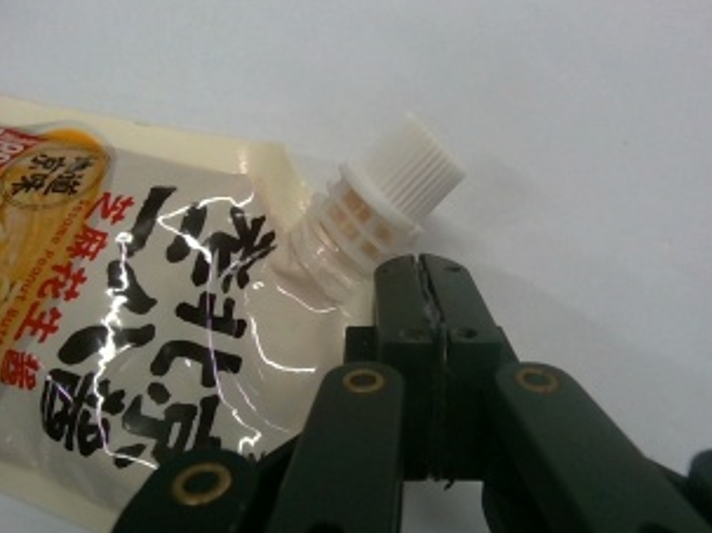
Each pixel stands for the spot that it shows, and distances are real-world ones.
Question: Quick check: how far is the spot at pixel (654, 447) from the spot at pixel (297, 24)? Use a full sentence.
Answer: Measured point to point, the spot at pixel (654, 447) and the spot at pixel (297, 24) are 14.1 cm apart.

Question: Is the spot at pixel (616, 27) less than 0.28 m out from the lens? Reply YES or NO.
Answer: YES.

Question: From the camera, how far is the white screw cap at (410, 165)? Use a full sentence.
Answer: The depth of the white screw cap at (410, 165) is 9.2 cm.

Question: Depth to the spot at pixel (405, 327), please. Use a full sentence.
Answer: The spot at pixel (405, 327) sits 8.1 cm from the camera.

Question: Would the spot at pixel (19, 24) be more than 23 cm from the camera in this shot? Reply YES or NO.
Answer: NO.

